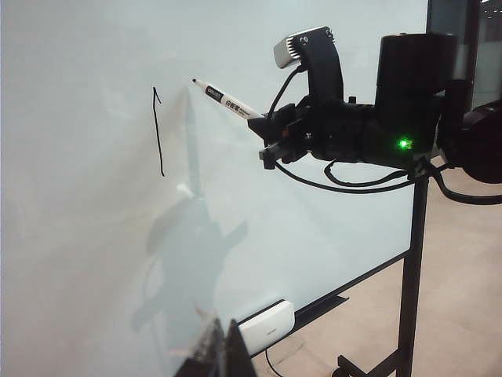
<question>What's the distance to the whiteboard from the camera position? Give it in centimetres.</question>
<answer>48.5 cm</answer>
